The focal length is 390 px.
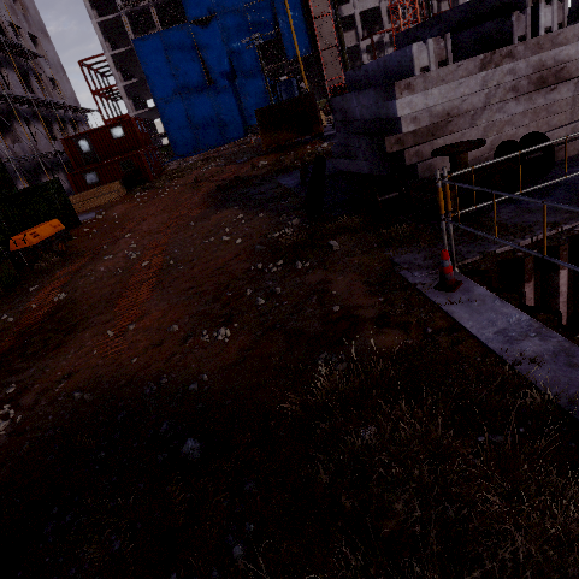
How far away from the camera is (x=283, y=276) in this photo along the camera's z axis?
6699 mm

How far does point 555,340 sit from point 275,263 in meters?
4.68

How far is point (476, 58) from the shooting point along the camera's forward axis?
7166mm

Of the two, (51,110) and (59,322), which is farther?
(51,110)

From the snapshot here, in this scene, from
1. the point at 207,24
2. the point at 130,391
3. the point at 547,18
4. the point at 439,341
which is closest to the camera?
the point at 439,341

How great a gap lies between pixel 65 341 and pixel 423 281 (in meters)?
5.91

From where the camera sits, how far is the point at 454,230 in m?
6.47

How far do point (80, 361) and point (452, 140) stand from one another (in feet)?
25.5

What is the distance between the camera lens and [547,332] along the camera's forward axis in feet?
12.5

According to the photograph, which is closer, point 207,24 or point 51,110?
point 51,110

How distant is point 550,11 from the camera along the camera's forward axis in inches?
279

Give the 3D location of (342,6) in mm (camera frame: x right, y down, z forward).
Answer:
(7532, -41128, 55570)

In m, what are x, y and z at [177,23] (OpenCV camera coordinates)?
(-16.66, -39.31, 55.23)

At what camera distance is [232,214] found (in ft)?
38.5

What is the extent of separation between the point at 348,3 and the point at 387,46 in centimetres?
917

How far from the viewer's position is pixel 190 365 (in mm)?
4943

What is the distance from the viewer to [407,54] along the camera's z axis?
23.0 feet

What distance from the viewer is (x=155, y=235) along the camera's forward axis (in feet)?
40.0

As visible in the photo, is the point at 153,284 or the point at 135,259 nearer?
the point at 153,284

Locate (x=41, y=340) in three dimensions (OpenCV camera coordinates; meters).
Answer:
(-4.81, 0.97, 7.22)

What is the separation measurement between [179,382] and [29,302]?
6953 mm

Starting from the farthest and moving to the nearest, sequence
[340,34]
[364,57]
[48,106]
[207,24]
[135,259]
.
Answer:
[364,57]
[207,24]
[48,106]
[340,34]
[135,259]

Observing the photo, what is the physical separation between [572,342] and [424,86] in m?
5.47
